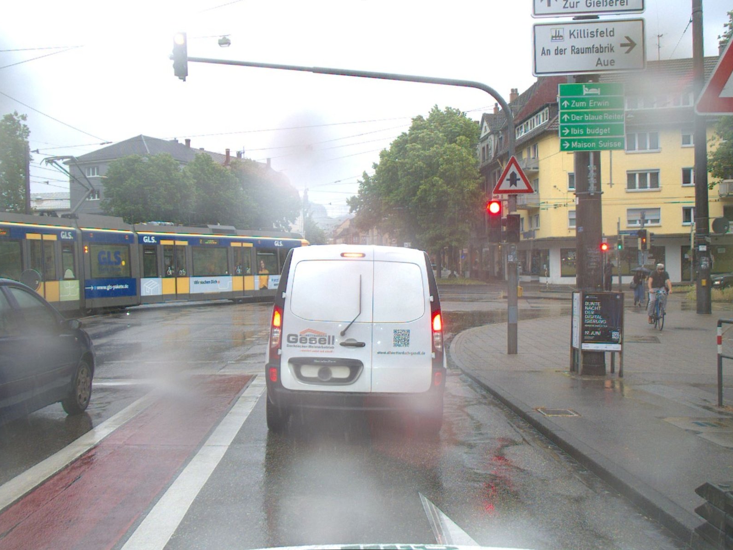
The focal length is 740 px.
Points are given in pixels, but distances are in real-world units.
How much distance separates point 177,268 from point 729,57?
28873 millimetres

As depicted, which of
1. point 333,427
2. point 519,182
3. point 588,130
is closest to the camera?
point 333,427

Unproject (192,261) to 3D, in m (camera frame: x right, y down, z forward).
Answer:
(-7.37, -0.57, 31.24)

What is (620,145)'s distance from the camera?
11.4 m

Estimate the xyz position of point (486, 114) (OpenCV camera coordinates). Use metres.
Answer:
(1.94, -2.46, 11.94)

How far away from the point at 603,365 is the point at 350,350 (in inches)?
248

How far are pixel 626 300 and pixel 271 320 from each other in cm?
685

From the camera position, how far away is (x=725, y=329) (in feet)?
28.9

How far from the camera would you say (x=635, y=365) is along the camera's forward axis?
42.6ft

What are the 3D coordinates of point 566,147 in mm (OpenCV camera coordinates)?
(3060, -1857, 11320)

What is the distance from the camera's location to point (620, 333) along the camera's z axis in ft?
38.0

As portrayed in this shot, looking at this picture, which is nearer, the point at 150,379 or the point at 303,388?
the point at 303,388

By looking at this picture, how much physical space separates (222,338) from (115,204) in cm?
7428

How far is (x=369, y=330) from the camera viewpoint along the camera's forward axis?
22.5 ft

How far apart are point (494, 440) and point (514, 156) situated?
29.9 feet

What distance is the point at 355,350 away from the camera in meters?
6.82

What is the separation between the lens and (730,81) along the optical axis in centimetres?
378

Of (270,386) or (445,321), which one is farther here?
(445,321)

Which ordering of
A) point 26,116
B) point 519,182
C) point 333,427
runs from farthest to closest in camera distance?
point 26,116 → point 519,182 → point 333,427

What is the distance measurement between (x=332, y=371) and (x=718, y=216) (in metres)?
54.7

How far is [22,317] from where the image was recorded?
6.67 metres

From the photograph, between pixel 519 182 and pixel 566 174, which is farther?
pixel 519 182

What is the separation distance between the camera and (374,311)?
6.84 m
